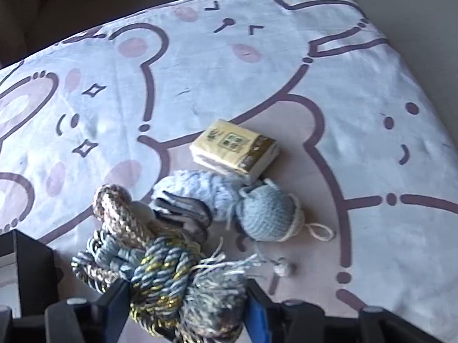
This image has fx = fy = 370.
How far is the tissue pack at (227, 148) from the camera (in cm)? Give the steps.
Actual size ~ 8.0 cm
Edge pixels: (197, 137), (269, 164)
Size in pixels = sqrt((269 - 197)**2 + (164 - 137)**2) = 77 px
Depth = focal length * actual size / size in pixels = 370 * 8.0 / 77 = 38.4 cm
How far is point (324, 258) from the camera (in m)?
0.320
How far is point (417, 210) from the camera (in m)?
0.315
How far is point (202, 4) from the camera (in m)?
0.514
